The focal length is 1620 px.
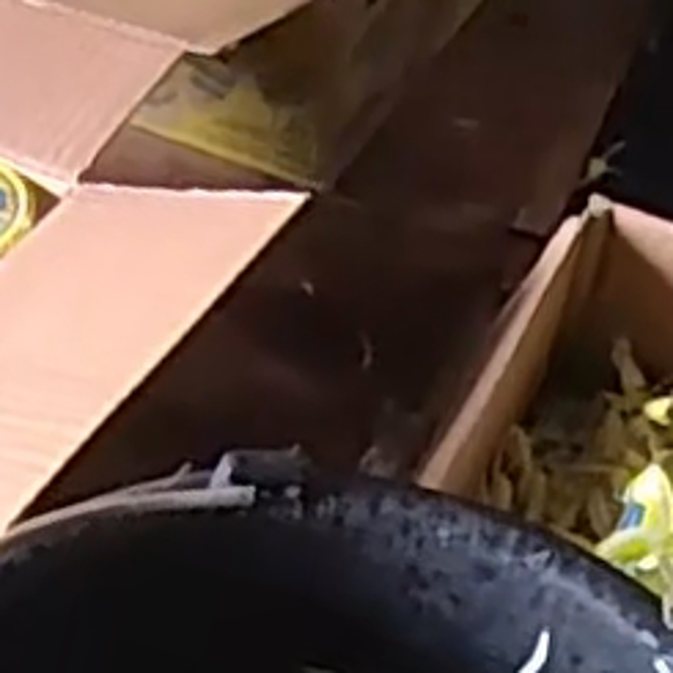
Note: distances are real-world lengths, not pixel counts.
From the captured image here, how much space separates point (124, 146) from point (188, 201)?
0.28 metres

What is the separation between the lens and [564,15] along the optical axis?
3.325 feet

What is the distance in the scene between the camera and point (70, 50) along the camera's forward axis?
733 millimetres

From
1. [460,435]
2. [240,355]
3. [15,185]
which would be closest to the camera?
[460,435]

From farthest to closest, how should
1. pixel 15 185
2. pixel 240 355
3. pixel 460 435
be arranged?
pixel 240 355
pixel 15 185
pixel 460 435

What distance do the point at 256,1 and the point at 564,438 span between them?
248 millimetres

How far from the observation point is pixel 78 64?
28.77 inches

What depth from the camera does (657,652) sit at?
0.44 m

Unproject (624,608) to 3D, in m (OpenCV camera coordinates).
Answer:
(0.076, 0.071, 0.447)

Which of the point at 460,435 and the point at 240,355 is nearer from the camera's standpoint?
the point at 460,435

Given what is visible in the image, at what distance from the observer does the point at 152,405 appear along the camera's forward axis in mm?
727

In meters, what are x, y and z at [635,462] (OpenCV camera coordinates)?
(0.117, 0.049, 0.659)

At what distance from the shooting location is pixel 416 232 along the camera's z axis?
89.2 cm

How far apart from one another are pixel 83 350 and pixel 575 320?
0.845 feet

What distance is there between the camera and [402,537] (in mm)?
465

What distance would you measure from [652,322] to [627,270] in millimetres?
25

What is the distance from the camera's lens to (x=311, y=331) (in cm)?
81.7

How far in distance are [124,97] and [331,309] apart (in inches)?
6.62

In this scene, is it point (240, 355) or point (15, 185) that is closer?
point (15, 185)

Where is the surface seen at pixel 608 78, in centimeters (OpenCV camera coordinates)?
(16.3, -15.6, 98.8)

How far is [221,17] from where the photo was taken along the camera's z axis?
74.1 centimetres

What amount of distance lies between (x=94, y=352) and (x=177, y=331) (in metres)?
0.03
